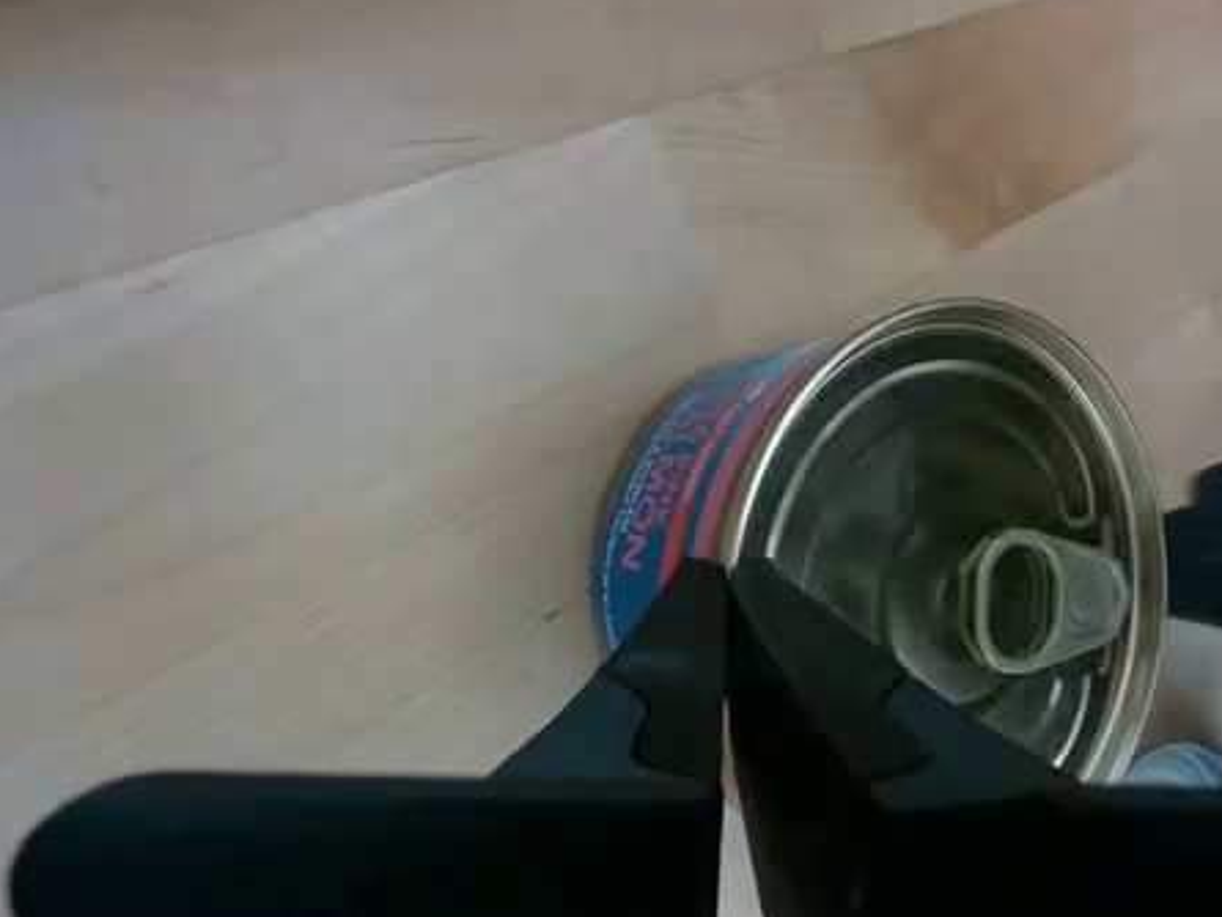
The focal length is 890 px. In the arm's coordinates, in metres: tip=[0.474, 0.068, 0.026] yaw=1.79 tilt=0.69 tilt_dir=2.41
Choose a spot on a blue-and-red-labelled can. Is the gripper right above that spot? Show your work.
Blue-and-red-labelled can: pixel (935, 561)
Going straight down, the gripper lands at: (579, 576)
Error right in the image ≈ 0.038 m
Error up in the image ≈ 0.003 m
Image right, in the arm's axes = (cos(yaw), sin(yaw)) = (cos(1.79), sin(1.79)) = (-0.217, 0.976)
Image up, in the arm's axes = (-sin(yaw), cos(yaw)) = (-0.976, -0.217)
Move = error right · image right + error up · image up = 0.038 · (-0.217, 0.976) + 0.003 · (-0.976, -0.217) = (-0.011, 0.036) m
Goal = tip + move = (0.474, 0.068) + (-0.011, 0.036) = (0.463, 0.104) m
Distance to move = √((-0.011)² + 0.036²) = 0.038 m
Lined up (within 0.02 m)? 0.038 ≥ 0.02, so no
